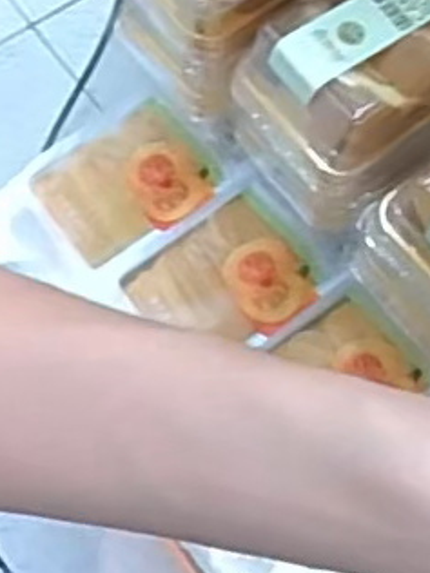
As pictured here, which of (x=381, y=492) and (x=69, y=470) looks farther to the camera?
(x=69, y=470)

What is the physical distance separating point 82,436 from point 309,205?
402mm

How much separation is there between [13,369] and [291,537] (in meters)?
0.087

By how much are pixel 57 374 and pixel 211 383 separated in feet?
0.141

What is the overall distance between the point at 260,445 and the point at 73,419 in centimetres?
5.2

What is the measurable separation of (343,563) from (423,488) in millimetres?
43

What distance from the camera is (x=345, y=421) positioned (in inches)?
10.35

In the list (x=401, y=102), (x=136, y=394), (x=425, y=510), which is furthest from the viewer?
(x=401, y=102)

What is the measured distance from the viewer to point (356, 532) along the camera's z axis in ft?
0.877

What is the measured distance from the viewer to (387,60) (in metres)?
0.579

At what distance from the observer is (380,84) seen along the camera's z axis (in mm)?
576

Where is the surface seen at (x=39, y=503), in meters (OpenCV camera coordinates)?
(-0.052, 0.064, 0.308)

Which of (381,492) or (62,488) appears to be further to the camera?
(62,488)

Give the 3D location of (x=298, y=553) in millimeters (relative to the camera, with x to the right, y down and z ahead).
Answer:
(22, 71, 285)

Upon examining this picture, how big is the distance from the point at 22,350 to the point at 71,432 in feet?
0.087

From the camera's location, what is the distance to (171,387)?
0.277m

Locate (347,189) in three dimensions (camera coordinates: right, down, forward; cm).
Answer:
(7.8, -5.8, 61.3)

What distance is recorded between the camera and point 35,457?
0.290 meters

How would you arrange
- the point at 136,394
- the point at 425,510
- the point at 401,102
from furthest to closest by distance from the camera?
the point at 401,102 → the point at 136,394 → the point at 425,510

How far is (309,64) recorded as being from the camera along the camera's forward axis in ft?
1.861

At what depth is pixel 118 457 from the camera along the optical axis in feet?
0.931

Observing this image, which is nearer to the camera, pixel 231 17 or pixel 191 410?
pixel 191 410

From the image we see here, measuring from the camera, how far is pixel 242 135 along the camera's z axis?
0.699 meters
